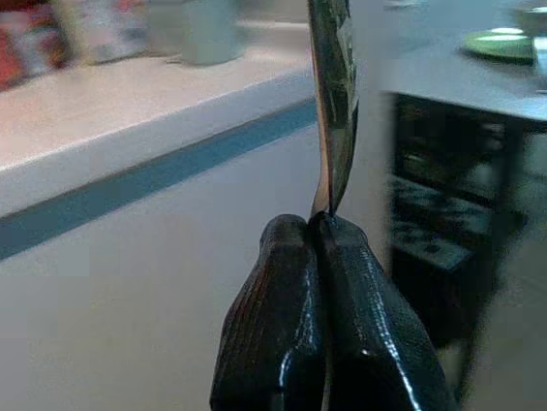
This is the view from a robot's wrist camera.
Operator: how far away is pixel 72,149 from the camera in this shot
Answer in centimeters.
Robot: Roughly 27.5cm.
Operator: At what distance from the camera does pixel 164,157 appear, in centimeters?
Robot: Roughly 31.5cm from the viewpoint.
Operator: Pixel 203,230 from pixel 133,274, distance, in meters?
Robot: 0.076m
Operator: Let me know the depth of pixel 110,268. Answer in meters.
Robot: That's 0.343m.
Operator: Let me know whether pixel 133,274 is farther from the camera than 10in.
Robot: Yes
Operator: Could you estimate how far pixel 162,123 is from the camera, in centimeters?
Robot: Estimated at 30.7cm.
